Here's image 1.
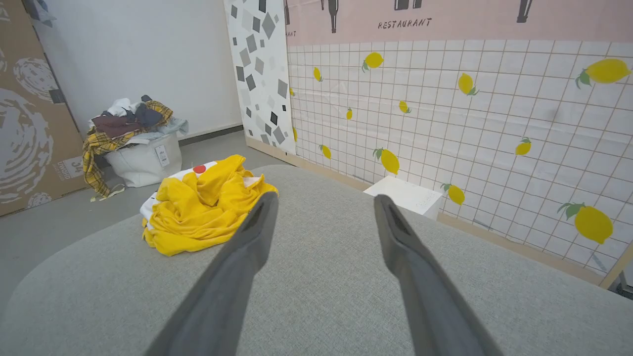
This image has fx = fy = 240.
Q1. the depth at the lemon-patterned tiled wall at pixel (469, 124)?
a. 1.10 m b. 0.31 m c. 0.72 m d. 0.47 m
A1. c.

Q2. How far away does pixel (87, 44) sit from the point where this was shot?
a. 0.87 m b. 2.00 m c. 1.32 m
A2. c.

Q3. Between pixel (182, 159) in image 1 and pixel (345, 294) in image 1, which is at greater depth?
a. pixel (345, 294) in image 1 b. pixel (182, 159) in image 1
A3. b.

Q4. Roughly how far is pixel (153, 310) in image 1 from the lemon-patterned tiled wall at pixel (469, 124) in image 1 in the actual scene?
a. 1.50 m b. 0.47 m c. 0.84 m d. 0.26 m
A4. c.

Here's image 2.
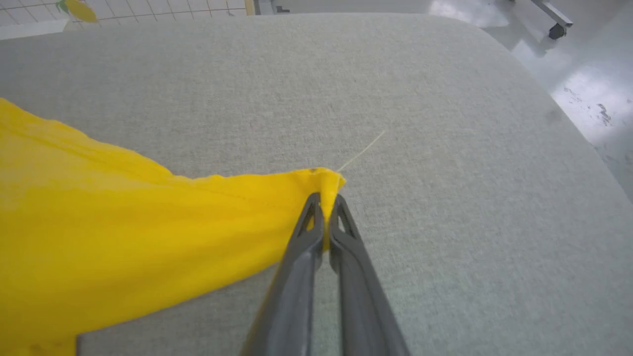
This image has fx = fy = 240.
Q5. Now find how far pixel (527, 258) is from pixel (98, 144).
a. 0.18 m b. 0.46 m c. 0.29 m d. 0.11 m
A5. c.

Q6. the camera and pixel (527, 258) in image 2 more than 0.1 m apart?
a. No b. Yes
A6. b.

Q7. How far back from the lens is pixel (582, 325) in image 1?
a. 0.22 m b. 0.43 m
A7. a.

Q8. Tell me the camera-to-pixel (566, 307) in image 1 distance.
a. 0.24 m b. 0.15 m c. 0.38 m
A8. a.

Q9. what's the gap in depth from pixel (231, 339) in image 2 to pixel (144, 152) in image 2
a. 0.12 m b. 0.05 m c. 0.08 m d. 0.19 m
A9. b.

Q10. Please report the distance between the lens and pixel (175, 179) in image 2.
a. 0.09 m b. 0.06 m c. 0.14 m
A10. c.

